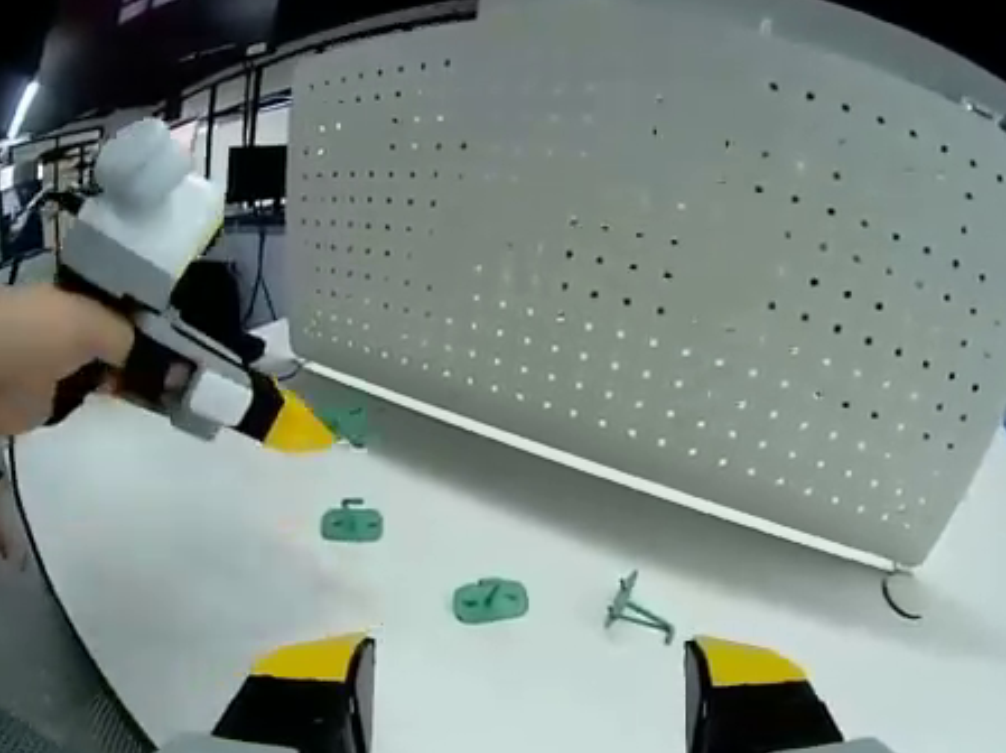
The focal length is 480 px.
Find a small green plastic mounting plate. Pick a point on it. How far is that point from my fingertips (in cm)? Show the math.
Where the fingertips would meet: at (560, 614), depth ≈ 12.8 cm
Small green plastic mounting plate: at (489, 599), depth ≈ 26.8 cm
Forward = object depth − fingertip depth = 26.8 − 12.8 = 14.0 cm
Right of the fingertips ≈ -3.0 cm
Down from the fingertips ≈ 5.1 cm
Distance = √(forward² + right² + down²) = √(14.0² + (-3.0)² + 5.1²) = 15.2 cm
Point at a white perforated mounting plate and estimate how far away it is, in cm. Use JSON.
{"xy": [675, 245], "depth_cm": 30.4}
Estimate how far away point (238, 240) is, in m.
2.148
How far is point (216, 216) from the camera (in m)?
0.169
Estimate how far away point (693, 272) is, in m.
0.306
